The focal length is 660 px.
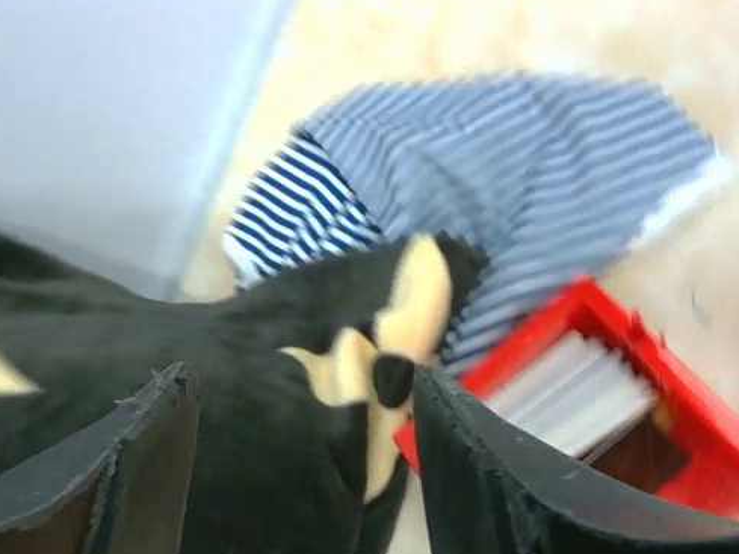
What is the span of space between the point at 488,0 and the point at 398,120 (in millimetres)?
109

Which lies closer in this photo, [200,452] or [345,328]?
[200,452]

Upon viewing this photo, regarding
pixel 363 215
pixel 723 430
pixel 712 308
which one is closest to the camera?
pixel 723 430

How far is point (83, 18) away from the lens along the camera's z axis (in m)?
0.40

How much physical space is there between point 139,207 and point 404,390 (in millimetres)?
261

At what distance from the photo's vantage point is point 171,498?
11.5 cm

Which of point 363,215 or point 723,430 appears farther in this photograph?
point 363,215

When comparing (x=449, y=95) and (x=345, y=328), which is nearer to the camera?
(x=345, y=328)

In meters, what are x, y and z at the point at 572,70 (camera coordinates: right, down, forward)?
(0.123, -0.127, 0.420)

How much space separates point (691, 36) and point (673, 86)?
3.1 centimetres

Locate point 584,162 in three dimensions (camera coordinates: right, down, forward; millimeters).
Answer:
(118, -64, 380)

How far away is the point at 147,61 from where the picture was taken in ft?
1.49

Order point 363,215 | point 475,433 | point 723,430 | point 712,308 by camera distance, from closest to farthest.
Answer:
point 475,433 < point 723,430 < point 712,308 < point 363,215

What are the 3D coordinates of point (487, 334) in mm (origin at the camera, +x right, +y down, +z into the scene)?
(64, 32, 371)

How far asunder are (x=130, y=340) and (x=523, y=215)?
8.95 inches

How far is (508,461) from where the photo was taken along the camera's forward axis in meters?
0.09

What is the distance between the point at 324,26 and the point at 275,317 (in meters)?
0.26

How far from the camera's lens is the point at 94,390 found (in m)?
0.29

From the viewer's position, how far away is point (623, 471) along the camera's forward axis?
31.9 cm

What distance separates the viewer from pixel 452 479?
0.11 meters

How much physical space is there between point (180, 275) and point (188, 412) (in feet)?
1.30

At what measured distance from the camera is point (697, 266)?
36.2 centimetres

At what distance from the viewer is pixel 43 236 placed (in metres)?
0.43
